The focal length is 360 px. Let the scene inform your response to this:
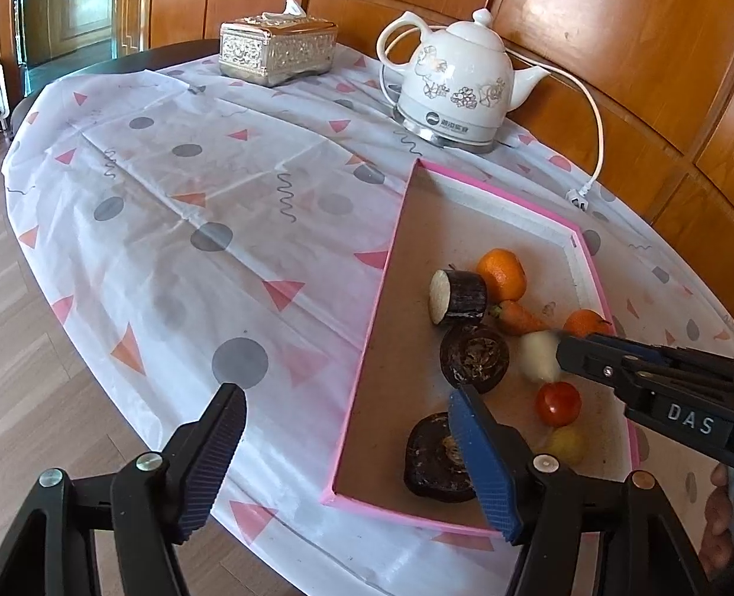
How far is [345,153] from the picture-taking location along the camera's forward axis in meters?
0.35

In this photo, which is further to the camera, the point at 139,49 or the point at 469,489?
the point at 139,49

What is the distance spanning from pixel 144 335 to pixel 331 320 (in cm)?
11.7

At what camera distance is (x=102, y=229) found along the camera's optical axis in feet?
0.72

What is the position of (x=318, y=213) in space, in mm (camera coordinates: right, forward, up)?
(-39, 286, 68)

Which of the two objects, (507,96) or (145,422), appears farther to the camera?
(507,96)

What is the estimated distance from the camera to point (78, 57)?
1993 mm

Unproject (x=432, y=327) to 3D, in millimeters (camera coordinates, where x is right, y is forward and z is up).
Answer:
(42, 232, -19)

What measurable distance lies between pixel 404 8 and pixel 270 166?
46.0cm

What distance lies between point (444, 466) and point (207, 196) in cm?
25.6

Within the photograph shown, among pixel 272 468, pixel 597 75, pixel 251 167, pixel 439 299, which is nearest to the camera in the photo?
pixel 272 468

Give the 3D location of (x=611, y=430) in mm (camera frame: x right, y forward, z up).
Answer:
(172, 201, -93)

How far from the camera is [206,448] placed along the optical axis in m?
0.08

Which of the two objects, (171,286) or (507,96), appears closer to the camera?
(171,286)

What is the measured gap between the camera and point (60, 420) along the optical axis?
0.53 meters

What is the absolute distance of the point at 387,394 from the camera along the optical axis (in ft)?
0.64

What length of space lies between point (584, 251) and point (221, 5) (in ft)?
3.26

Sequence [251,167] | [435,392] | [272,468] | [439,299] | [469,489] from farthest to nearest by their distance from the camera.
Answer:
[251,167] → [439,299] → [435,392] → [272,468] → [469,489]

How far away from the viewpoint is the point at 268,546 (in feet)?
0.49

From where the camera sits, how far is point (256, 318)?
206mm

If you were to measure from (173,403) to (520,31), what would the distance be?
2.083 ft

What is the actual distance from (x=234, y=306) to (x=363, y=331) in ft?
0.26

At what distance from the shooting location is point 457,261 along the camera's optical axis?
0.929 ft
